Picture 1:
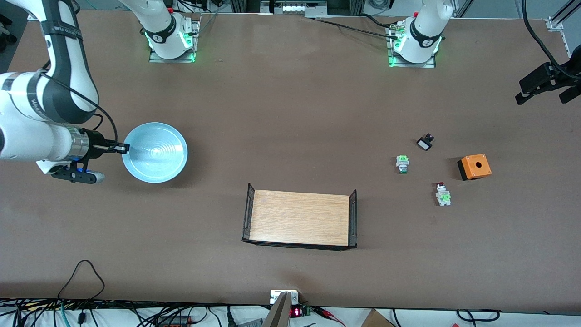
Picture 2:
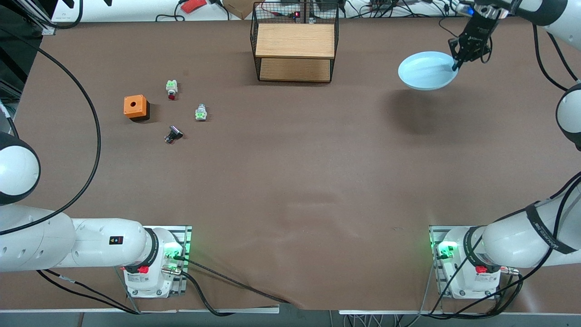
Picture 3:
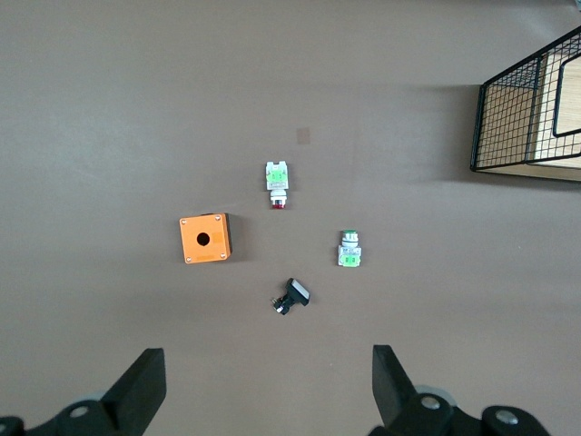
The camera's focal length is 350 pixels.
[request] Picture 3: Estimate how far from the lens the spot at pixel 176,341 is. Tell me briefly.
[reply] 0.666 m from the camera.
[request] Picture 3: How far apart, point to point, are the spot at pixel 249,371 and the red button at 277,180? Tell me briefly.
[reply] It's about 0.368 m.
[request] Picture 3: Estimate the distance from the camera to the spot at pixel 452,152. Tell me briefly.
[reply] I'd say 0.642 m.
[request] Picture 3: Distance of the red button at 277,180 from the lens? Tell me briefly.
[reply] It's about 0.620 m away.
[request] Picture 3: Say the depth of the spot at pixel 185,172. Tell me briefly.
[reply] Estimated at 0.640 m.
